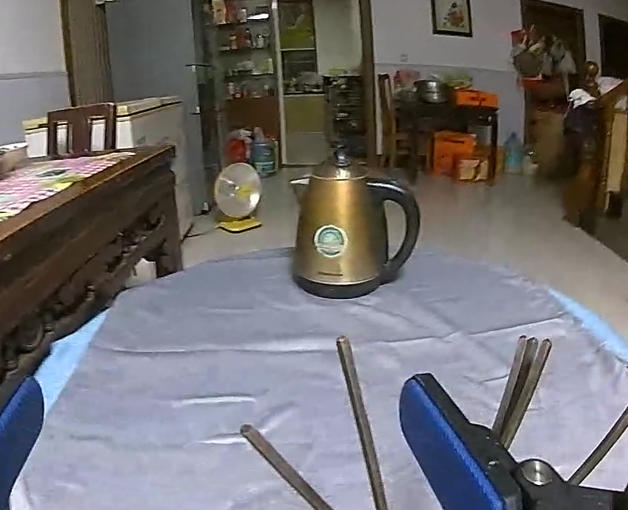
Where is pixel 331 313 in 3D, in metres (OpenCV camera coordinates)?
(0.027, 0.088, 0.686)

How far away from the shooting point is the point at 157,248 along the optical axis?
105.8cm

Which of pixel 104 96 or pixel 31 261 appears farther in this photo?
pixel 104 96

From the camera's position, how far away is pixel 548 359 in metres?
0.554

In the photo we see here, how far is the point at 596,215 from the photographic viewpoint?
9.374 feet

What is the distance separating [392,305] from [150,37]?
2.761 meters

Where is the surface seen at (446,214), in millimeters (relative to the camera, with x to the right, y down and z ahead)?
(963, -280, 3153)

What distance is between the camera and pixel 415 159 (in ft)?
13.860

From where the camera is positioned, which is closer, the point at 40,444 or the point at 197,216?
the point at 40,444

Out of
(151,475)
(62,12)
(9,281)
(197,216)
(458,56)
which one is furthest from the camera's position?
(458,56)

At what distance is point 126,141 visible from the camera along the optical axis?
1.705 meters

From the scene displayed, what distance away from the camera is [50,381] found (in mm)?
480

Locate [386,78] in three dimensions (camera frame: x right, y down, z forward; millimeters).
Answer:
(798, -1769, 4350)

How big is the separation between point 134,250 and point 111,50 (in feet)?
8.200

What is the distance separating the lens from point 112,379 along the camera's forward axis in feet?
1.669

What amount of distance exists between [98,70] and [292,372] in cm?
280.8

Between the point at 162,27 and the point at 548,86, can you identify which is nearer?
the point at 162,27

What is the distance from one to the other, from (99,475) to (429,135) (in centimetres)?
445.0

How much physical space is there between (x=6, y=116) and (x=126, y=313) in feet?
5.408

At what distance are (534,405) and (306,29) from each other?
4835 millimetres

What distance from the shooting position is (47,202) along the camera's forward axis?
564 millimetres

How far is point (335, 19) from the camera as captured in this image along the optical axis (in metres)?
4.466

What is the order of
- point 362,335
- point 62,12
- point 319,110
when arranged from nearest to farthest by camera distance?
1. point 362,335
2. point 62,12
3. point 319,110
